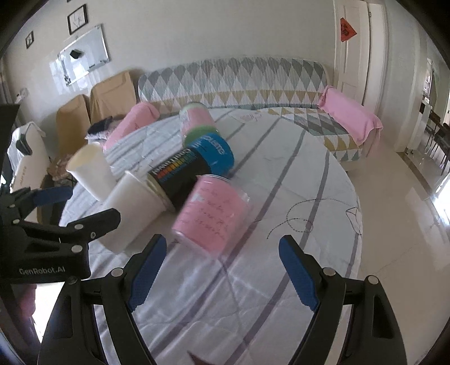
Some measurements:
The direct distance between the pink cup at (214, 210) and the white paper cup at (88, 165) works out to 201 mm.
To grasp the pink cup at (214, 210), the gripper must open about 58 mm.
The estimated depth of the white paper cup at (88, 165) from the camera is 195 mm.
